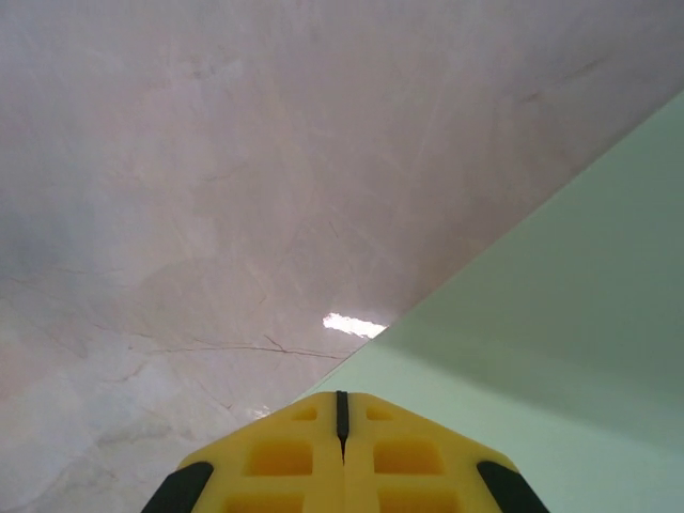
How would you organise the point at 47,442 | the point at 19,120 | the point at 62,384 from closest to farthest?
the point at 19,120 < the point at 62,384 < the point at 47,442

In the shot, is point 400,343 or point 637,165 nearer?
point 637,165

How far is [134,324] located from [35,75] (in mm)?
93

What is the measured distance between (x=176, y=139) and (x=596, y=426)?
0.129 meters

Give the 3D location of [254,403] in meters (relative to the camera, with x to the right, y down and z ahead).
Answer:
(-0.028, 0.049, 0.141)

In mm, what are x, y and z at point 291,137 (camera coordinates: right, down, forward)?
(-11, -30, 104)

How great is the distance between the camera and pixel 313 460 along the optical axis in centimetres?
6.5

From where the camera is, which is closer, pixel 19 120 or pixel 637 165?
pixel 637 165

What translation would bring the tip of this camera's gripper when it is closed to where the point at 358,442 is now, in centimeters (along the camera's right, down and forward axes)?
(0.2, -0.5, -2.4)

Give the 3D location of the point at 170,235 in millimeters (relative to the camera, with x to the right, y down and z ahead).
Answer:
(-54, -7, 136)

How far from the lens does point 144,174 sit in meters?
0.132

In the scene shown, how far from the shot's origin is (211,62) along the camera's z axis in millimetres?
108

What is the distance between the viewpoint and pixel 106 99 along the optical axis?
13.0 centimetres

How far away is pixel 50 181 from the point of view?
0.517 ft

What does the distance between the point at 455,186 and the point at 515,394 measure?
0.166ft

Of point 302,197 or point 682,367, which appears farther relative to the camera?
point 302,197

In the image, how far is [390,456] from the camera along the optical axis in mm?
71

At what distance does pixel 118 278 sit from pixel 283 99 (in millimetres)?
99

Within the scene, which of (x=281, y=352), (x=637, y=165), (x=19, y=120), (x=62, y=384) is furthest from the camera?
(x=62, y=384)

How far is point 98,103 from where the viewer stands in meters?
0.132

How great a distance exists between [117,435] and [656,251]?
217 mm

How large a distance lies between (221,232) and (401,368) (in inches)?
2.54

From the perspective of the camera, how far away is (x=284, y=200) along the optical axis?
0.363 ft

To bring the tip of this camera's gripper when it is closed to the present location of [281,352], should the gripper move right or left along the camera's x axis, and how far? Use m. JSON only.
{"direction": "left", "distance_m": 0.018}

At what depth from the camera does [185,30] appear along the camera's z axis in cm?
10.9

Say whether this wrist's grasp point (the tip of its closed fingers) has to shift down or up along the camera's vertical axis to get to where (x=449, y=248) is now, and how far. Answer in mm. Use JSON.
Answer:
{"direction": "up", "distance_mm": 37}

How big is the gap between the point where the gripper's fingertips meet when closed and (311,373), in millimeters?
34
